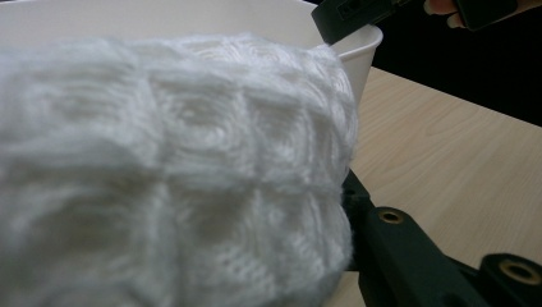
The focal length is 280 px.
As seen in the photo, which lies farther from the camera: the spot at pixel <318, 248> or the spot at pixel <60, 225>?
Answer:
spot at pixel <318, 248>
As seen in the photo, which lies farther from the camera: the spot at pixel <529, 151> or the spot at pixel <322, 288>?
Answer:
spot at pixel <529, 151>
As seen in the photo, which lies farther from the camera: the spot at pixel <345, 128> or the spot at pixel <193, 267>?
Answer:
spot at pixel <345, 128>
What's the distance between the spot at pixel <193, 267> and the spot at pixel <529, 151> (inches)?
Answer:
16.0
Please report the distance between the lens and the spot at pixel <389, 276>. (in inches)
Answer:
2.5
